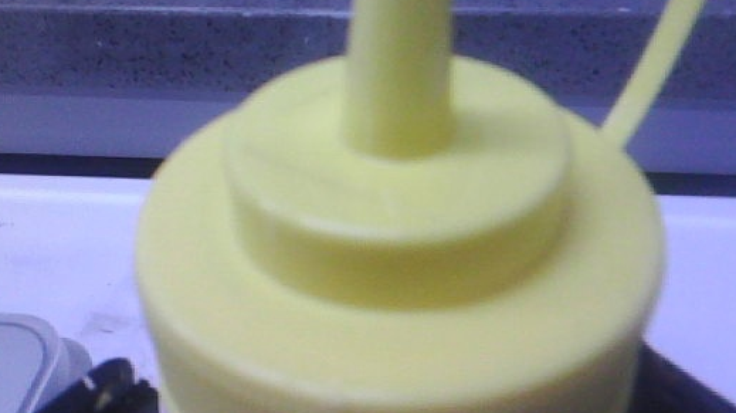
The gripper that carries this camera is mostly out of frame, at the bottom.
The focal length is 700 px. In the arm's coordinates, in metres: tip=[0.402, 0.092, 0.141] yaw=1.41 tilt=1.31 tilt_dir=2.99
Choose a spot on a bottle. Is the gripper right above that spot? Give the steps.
Bottle: at (403, 257)
Where the gripper would land: (379, 403)
Error right in the image ≈ 0.004 m
Error up in the image ≈ -0.030 m, after correcting for the viewing angle (in raw pixels, the point is above the landing spot)
Image right, in the arm's axes = (cos(yaw), sin(yaw)) = (cos(1.41), sin(1.41)) = (0.160, 0.987)
Image up, in the arm's axes = (-sin(yaw), cos(yaw)) = (-0.987, 0.160)
Move = error right × image right + error up × image up = 0.004 × (0.160, 0.987) + (-0.030) × (-0.987, 0.160) = (0.030, -0.001) m
New position = tip + move = (0.402, 0.092) + (0.030, -0.001) = (0.432, 0.091) m
Length of the move = √(0.030² + (-0.001)²) = 0.030 m
Lined up (within 0.02 m)? 0.030 ≥ 0.02, so no
